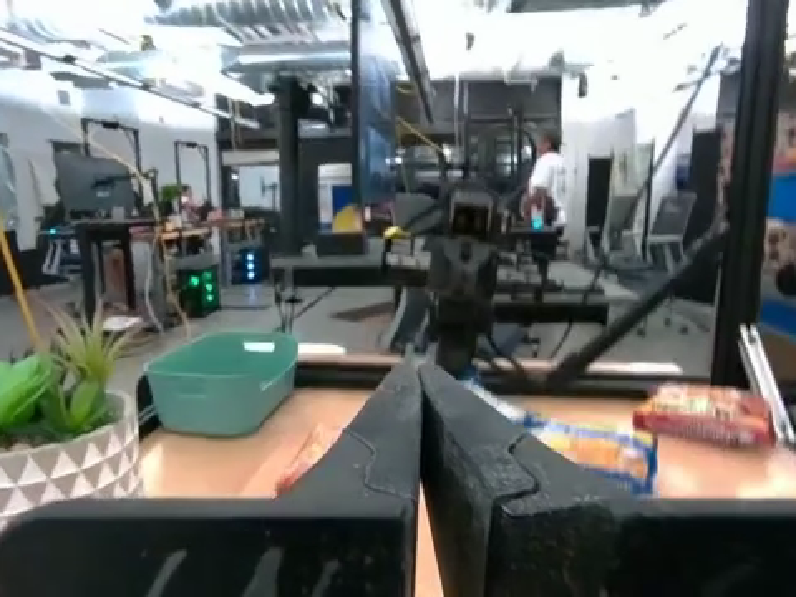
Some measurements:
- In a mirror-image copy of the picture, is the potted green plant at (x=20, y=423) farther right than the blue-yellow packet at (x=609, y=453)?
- Yes
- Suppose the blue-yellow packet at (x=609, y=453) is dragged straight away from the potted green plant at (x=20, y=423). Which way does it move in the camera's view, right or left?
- Right
